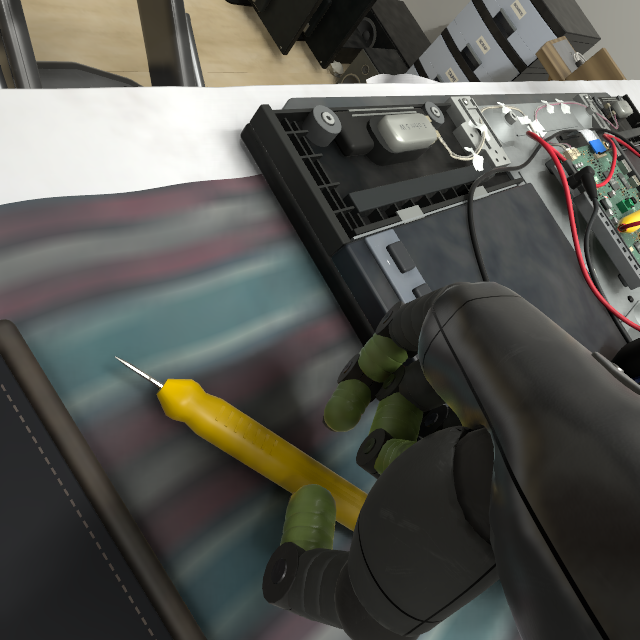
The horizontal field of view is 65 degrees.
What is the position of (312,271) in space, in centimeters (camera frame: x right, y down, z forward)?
(-0.4, -2.5, 25.4)

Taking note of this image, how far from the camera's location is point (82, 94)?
0.220 m

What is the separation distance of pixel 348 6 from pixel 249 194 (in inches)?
67.06

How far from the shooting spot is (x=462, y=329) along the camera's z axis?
4.66 inches

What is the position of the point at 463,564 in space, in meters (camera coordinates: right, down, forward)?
(0.027, 0.045, 0.093)

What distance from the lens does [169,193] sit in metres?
0.224

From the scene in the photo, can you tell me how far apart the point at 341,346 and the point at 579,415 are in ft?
0.547

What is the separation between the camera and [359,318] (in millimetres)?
244

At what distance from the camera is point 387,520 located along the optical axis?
10.0cm

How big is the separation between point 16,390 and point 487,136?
36.9 centimetres

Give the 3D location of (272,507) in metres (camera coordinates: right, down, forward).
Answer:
(-0.018, 0.071, 0.190)

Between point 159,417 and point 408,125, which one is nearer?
point 159,417

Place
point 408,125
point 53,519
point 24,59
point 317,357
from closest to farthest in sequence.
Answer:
point 53,519 → point 317,357 → point 408,125 → point 24,59

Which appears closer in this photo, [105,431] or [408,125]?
[105,431]

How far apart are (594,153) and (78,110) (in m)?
0.480

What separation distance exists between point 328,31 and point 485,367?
1908mm

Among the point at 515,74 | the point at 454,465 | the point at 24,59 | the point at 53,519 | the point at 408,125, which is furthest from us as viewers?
the point at 515,74

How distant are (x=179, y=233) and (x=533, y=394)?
0.170 metres

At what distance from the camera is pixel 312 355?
0.233 meters

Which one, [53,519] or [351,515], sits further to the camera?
[351,515]

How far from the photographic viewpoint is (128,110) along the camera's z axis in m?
0.231

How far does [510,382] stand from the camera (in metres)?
0.096

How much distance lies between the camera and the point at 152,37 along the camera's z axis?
0.848m
